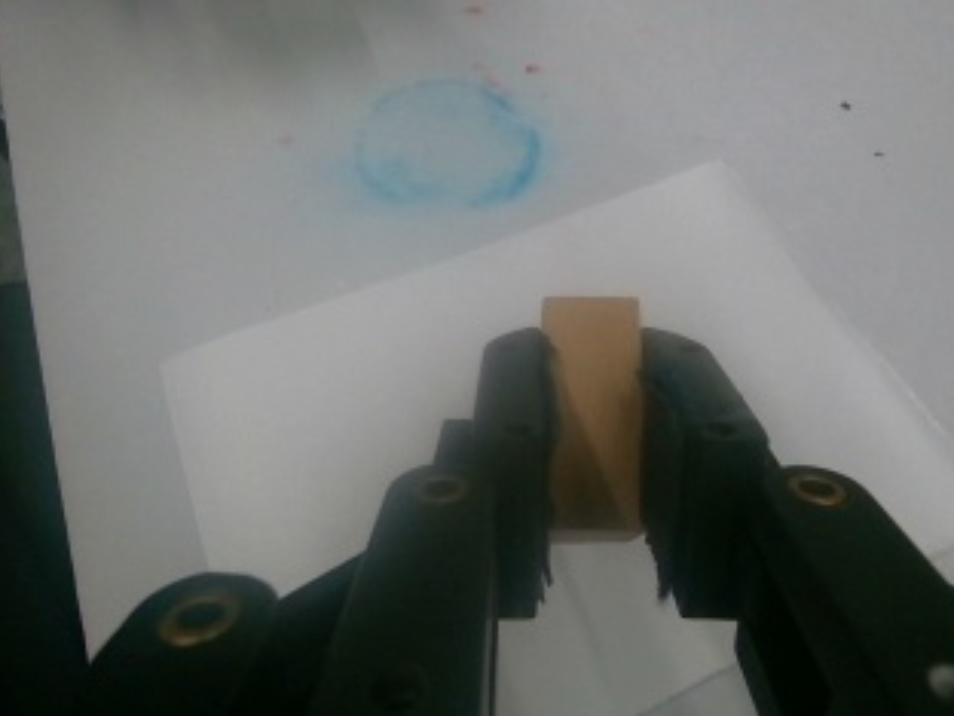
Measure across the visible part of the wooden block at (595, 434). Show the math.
True size: about 3.7 cm
Endpoints: (590, 299), (600, 541)
Size in the image = sqrt((600 - 590)^2 + (541 - 299)^2) = 242 px
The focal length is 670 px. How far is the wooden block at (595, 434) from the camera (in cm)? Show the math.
Depth = focal length * true size / size in the image = 670 * 3.7 / 242 = 10.2 cm
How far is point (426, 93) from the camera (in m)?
0.183
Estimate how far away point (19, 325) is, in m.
0.215
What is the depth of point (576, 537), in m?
0.095
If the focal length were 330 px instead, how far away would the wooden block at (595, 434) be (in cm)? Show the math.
Depth = focal length * true size / size in the image = 330 * 3.7 / 242 = 5.0 cm
